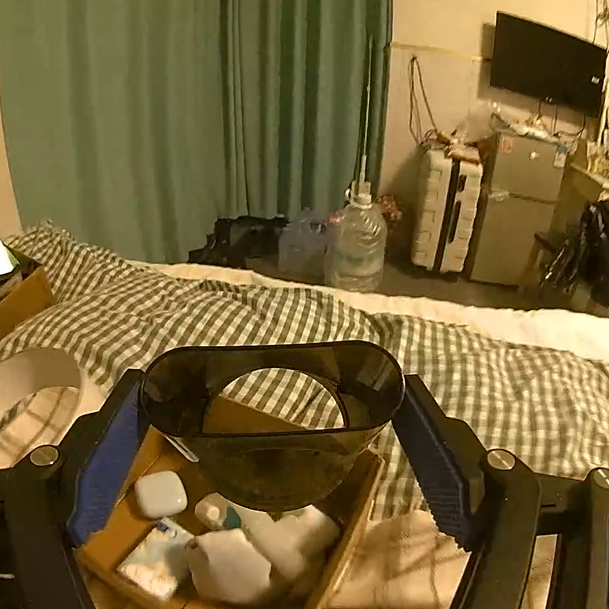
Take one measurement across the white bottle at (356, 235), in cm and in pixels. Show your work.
Physical span ≈ 24.3 cm
Edges: (331, 233), (385, 239)
Apparent span = √((385 - 331)² + (239 - 233)²) = 54 px
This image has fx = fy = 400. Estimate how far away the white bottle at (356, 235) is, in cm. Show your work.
Depth = focal length × physical span / apparent span = 400 × 24.3 / 54 = 180.0 cm
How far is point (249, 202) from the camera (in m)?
2.49
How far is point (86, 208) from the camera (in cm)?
118.3
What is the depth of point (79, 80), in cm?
100.9
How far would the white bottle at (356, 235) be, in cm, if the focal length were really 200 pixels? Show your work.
Depth = focal length × physical span / apparent span = 200 × 24.3 / 54 = 90.0 cm
